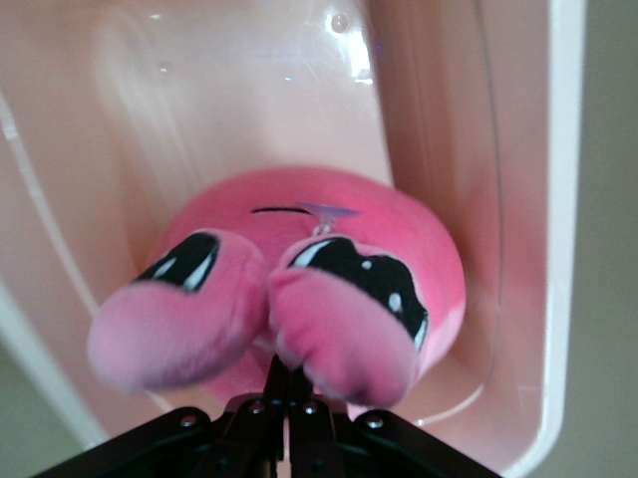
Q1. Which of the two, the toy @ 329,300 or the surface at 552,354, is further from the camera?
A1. I think the surface at 552,354.

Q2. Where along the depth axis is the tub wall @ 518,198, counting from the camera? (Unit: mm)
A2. About 178 mm from the camera.

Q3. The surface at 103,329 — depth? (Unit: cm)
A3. Somewhere near 11.9 cm.

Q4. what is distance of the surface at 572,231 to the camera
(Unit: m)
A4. Approximately 0.167 m.

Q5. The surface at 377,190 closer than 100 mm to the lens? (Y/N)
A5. N

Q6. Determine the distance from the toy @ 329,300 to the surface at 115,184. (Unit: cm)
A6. My estimate is 18.6 cm.

